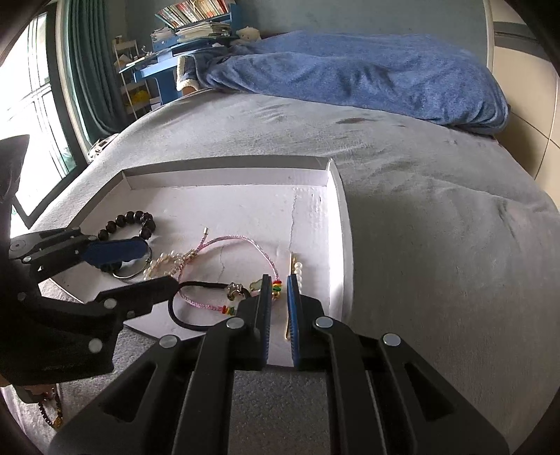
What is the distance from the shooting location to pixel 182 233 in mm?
193

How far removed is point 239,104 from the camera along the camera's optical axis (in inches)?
23.08

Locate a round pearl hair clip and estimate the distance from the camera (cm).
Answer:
(165, 261), 16.2 cm

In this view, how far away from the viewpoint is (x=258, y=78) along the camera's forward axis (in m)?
0.685

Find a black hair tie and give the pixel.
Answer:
(189, 315)

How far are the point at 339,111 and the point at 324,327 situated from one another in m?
0.581

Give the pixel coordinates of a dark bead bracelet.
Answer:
[130,221]

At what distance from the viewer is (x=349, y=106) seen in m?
0.619

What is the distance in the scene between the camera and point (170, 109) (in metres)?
0.561

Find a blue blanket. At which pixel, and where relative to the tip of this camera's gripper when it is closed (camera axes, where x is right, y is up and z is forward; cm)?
(368,74), offset (31.8, 58.4, 43.1)

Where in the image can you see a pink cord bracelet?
(263, 253)

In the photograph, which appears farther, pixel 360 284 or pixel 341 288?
pixel 360 284

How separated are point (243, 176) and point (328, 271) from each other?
14.0cm

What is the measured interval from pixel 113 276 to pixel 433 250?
0.301 m

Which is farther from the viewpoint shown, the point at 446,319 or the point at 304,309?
the point at 446,319

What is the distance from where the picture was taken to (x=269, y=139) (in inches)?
13.73

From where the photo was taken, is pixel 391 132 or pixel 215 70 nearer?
pixel 391 132

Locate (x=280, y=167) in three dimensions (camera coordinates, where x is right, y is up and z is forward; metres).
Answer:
(0.004, 0.066, 0.220)

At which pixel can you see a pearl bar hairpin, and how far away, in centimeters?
(299,267), 15.7 centimeters

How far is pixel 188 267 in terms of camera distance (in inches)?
6.41

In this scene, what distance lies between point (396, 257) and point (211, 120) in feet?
1.677

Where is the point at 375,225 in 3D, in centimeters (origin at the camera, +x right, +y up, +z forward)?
(9.3, 0.4, 19.0)

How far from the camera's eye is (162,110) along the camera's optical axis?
21.51 inches
